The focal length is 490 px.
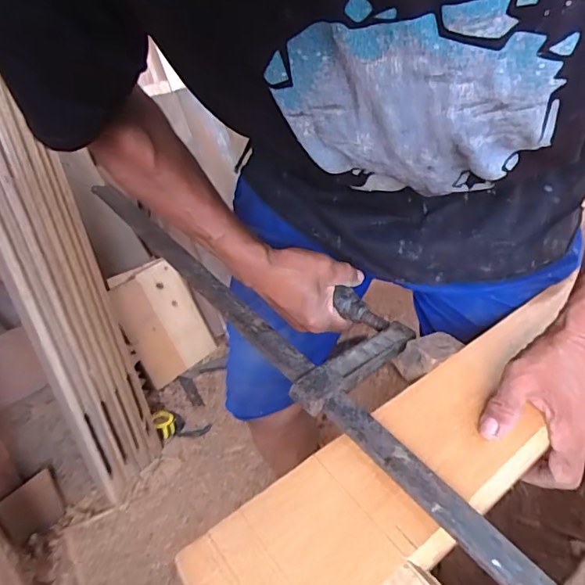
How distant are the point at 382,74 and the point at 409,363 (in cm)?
27.7

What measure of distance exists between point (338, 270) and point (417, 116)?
10.11 inches

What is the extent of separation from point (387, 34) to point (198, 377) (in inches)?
44.69

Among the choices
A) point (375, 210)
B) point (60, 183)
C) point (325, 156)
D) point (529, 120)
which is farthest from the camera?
point (60, 183)

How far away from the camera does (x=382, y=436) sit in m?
0.373

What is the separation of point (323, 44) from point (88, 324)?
2.536 ft

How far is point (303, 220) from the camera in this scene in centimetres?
55.9

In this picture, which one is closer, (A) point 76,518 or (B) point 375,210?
(B) point 375,210

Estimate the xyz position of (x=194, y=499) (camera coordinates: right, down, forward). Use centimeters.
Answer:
(-19.8, 41.7, 97.8)

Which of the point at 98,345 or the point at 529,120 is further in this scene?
the point at 98,345

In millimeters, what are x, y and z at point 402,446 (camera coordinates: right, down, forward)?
(83, 116, 366)

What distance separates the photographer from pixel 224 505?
0.979 meters

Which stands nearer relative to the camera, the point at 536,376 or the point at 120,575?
the point at 536,376

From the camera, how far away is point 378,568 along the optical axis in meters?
0.310

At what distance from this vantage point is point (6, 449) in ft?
2.990

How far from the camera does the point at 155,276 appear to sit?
4.072 ft

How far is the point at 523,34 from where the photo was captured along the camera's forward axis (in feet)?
0.741

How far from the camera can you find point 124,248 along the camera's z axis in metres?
1.242

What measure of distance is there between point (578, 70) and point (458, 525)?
10.86 inches

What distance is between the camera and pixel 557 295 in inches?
20.95

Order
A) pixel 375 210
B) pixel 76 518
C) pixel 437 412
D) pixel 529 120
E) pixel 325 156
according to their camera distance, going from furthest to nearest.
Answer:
pixel 76 518
pixel 375 210
pixel 437 412
pixel 325 156
pixel 529 120

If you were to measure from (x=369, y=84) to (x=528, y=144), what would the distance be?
0.369 feet

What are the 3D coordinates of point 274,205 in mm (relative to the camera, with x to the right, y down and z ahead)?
(-20, -100, 559)
